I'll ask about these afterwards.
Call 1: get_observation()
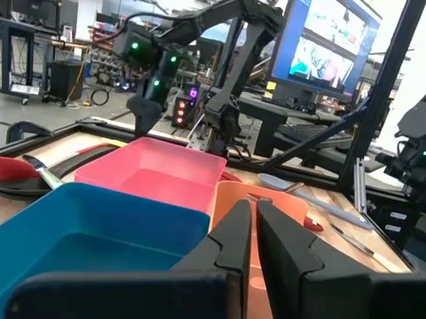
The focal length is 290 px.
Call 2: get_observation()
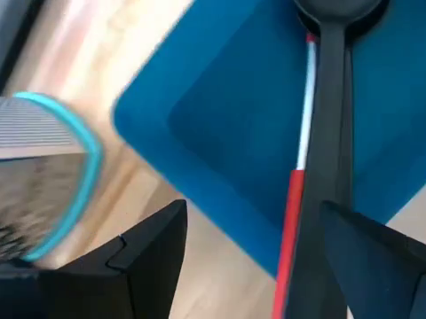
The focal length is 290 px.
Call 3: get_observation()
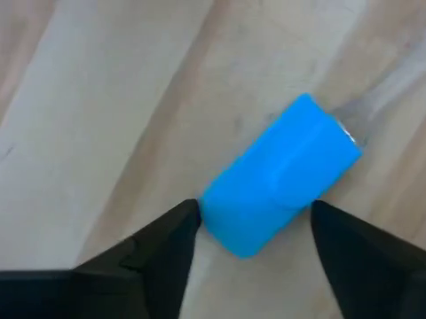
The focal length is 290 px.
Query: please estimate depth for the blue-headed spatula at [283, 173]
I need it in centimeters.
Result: 9.7cm
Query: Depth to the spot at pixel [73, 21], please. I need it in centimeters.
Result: 10.5cm
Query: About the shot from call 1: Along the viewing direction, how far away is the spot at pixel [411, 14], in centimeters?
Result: 60.4cm
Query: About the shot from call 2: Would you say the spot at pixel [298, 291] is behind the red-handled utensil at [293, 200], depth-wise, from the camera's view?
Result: no
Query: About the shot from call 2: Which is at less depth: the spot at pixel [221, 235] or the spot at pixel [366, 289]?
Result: the spot at pixel [366, 289]
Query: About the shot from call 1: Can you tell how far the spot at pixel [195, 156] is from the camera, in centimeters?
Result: 61.7cm
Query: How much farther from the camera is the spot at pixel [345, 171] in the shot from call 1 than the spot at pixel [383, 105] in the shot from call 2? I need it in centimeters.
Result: 54.1cm
